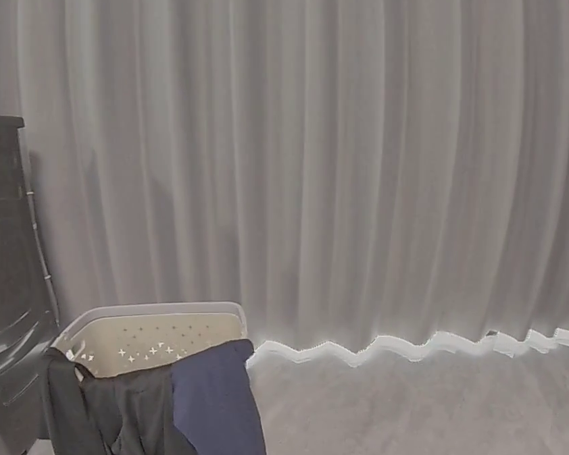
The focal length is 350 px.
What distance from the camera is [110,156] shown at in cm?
100.0

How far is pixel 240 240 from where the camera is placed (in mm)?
1040

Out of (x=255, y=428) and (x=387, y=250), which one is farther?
(x=387, y=250)

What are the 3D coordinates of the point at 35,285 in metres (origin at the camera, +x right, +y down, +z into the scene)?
(-0.683, 0.126, 0.830)

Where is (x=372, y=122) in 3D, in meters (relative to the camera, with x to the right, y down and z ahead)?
(0.248, -0.305, 1.016)

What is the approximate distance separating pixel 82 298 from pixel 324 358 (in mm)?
870

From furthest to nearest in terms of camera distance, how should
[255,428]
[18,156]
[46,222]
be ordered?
[46,222]
[18,156]
[255,428]

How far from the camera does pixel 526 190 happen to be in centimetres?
110.3

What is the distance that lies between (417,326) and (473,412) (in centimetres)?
37.4

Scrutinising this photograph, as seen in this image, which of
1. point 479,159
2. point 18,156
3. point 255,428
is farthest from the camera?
point 479,159

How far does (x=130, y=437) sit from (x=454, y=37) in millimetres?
1293

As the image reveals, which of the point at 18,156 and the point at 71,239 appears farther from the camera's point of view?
the point at 71,239

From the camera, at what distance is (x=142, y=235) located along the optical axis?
43.68 inches

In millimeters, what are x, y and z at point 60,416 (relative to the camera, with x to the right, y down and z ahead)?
(-390, 305, 473)

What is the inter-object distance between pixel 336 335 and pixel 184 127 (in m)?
0.827

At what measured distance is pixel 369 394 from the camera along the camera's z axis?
0.943 m

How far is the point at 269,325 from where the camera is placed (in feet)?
3.838

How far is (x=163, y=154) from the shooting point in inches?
40.03

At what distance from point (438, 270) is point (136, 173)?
1011 mm

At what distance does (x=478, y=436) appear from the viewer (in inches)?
29.59

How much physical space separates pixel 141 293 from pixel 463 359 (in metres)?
1.161

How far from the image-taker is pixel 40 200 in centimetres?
96.6

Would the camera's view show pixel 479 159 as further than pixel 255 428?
Yes
